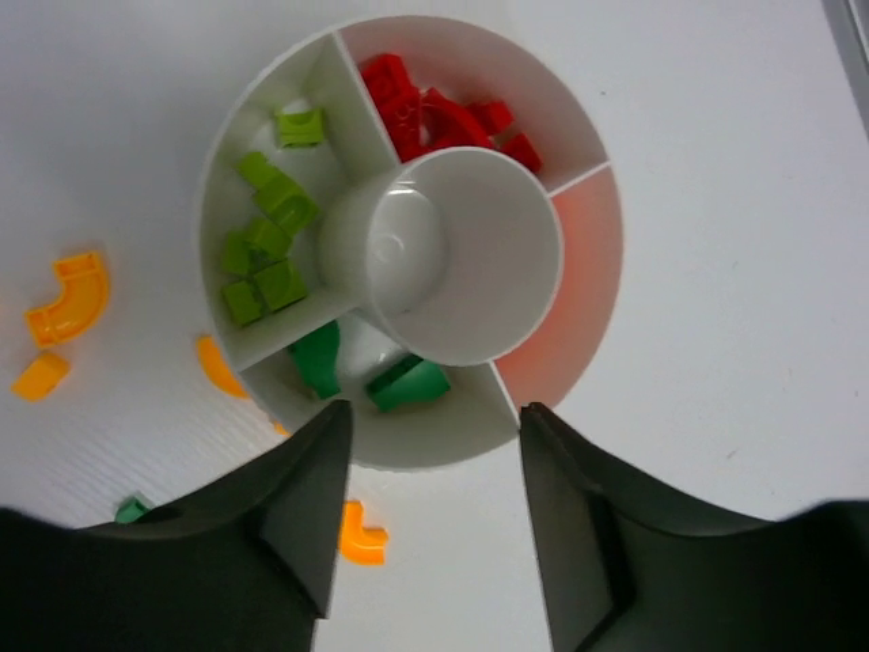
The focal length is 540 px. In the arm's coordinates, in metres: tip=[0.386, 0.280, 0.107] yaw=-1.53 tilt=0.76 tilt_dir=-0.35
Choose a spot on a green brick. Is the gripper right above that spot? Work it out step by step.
Green brick: at (279, 281)
Spot straight below the gripper: (361, 348)
Gap right in the image ~ -0.035 m
Gap up in the image ~ 0.031 m
Image right, in the arm's axes = (cos(yaw), sin(yaw)) = (cos(-1.53), sin(-1.53)) = (0.041, -0.999)
Image up, in the arm's axes = (-sin(yaw), cos(yaw)) = (0.999, 0.041)
Move = gap right * image right + gap up * image up = -0.035 * (0.041, -0.999) + 0.031 * (0.999, 0.041) = (0.030, 0.036) m
Goal = tip + move = (0.386, 0.280) + (0.030, 0.036) = (0.416, 0.316) m
Length of the move = sqrt(0.030**2 + 0.036**2) = 0.047 m
Lined up (within 0.02 m)? 0.047 >= 0.02, so no
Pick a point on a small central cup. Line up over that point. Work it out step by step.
Small central cup: at (444, 245)
Spot straight below the gripper: (361, 348)
Gap right in the image ~ 0.037 m
Gap up in the image ~ 0.046 m
Image right, in the arm's axes = (cos(yaw), sin(yaw)) = (cos(-1.53), sin(-1.53)) = (0.041, -0.999)
Image up, in the arm's axes = (-sin(yaw), cos(yaw)) = (0.999, 0.041)
Move = gap right * image right + gap up * image up = 0.037 * (0.041, -0.999) + 0.046 * (0.999, 0.041) = (0.047, -0.035) m
Goal = tip + move = (0.386, 0.280) + (0.047, -0.035) = (0.433, 0.245) m
Length of the move = sqrt(0.047**2 + (-0.035)**2) = 0.059 m
Lined up before moving (within 0.02 m)? 0.059 >= 0.02, so no
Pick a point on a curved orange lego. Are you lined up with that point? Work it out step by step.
Curved orange lego: at (59, 322)
Spot straight below the gripper: (361, 348)
Gap right in the image ~ -0.119 m
Gap up in the image ~ 0.016 m
Image right, in the arm's axes = (cos(yaw), sin(yaw)) = (cos(-1.53), sin(-1.53)) = (0.041, -0.999)
Image up, in the arm's axes = (-sin(yaw), cos(yaw)) = (0.999, 0.041)
Move = gap right * image right + gap up * image up = -0.119 * (0.041, -0.999) + 0.016 * (0.999, 0.041) = (0.011, 0.120) m
Goal = tip + move = (0.386, 0.280) + (0.011, 0.120) = (0.397, 0.400) m
Length of the move = sqrt(0.011**2 + 0.120**2) = 0.121 m
Lined up (within 0.02 m)? 0.121 >= 0.02, so no
